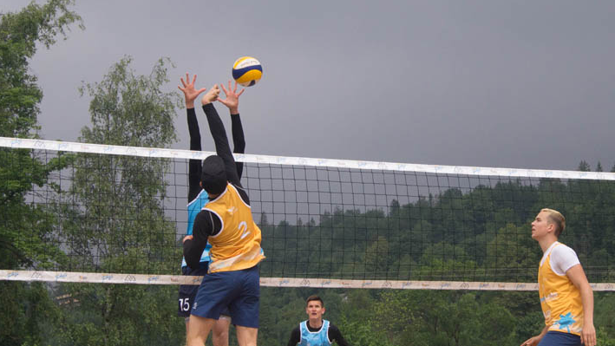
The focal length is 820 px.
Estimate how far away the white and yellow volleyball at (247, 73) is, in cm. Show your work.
Opposite edges: (231, 71), (263, 72)
Actual span ≈ 23.5 cm
Apparent span = √((263 − 231)² + (72 − 71)²) = 32 px
Depth = focal length × actual span ÷ apparent span = 820 × 23.5 ÷ 32 = 602.2 cm
